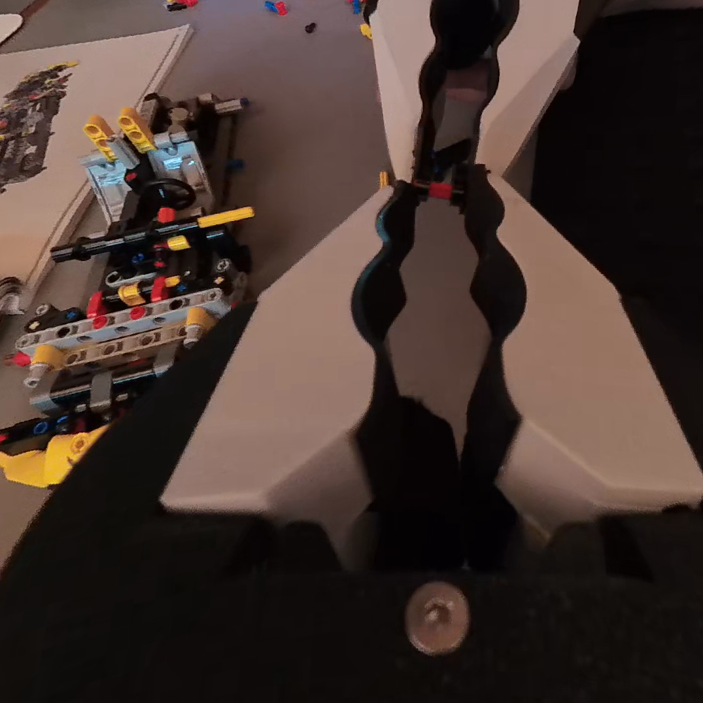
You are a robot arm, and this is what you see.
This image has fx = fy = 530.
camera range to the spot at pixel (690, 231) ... 182 millimetres
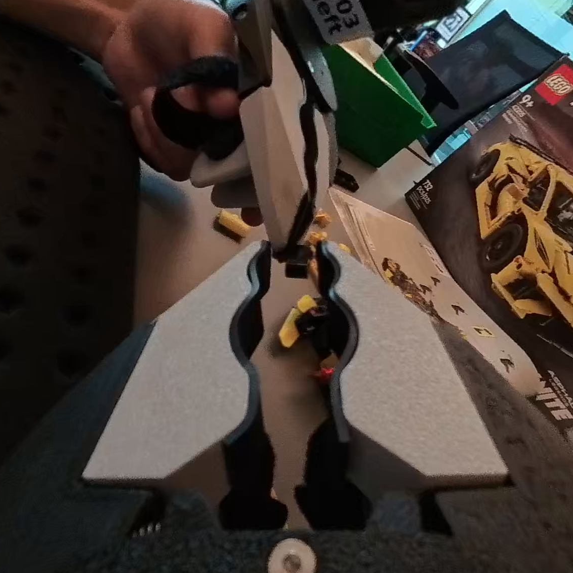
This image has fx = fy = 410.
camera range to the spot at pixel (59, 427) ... 73 millimetres
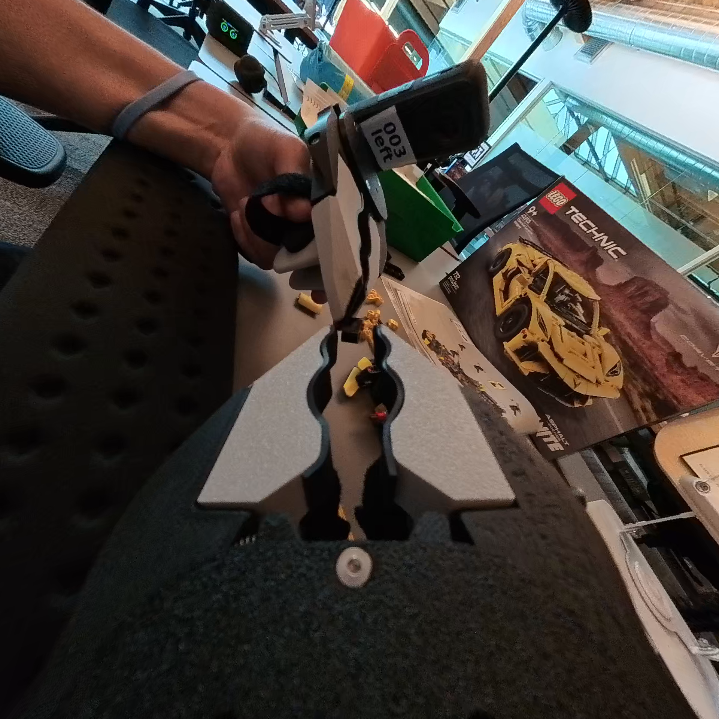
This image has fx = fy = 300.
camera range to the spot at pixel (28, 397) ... 112 millimetres
